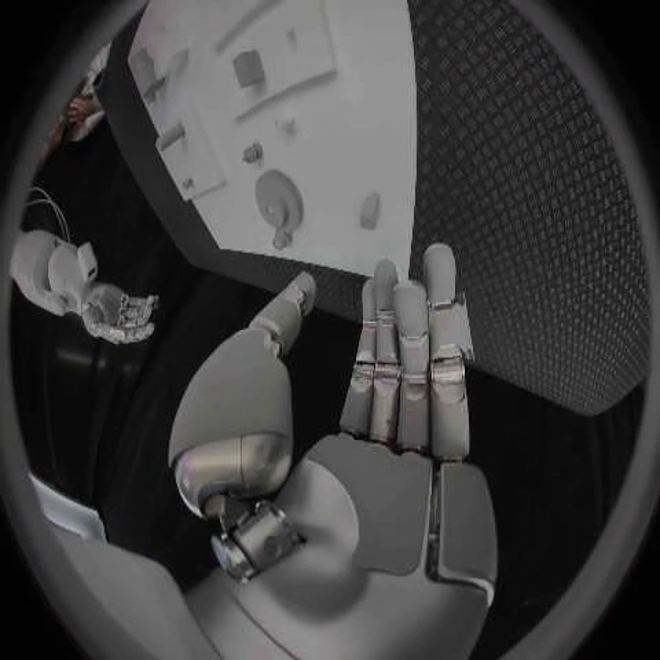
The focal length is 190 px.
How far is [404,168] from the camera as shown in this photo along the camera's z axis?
11.7cm

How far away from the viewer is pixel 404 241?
164mm

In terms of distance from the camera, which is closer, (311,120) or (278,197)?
(311,120)

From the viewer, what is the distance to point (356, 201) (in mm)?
156

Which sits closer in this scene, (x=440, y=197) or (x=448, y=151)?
(x=448, y=151)

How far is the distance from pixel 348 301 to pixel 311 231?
0.345ft

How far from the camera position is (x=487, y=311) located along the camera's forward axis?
6.17 inches

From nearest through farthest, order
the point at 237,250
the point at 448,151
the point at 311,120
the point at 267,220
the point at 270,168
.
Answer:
the point at 448,151 → the point at 311,120 → the point at 270,168 → the point at 267,220 → the point at 237,250

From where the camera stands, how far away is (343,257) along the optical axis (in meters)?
0.217

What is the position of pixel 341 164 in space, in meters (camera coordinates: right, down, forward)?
(0.008, -0.112, 0.135)

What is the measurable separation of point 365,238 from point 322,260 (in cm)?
7.1

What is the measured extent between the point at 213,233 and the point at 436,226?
1.231 feet

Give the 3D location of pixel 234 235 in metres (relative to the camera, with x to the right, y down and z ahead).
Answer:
(-0.170, -0.134, 0.287)

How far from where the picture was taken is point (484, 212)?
0.103 metres

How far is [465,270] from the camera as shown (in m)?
0.145

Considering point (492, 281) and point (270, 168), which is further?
point (270, 168)

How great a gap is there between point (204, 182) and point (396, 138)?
0.836 feet

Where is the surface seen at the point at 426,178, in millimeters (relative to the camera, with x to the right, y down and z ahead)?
(70, -93, 114)

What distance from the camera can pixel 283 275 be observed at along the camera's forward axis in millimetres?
313

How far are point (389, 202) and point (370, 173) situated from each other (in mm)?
26

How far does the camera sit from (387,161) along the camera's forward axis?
0.119 m

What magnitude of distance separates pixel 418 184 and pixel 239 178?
200 millimetres

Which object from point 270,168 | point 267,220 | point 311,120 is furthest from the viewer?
point 267,220
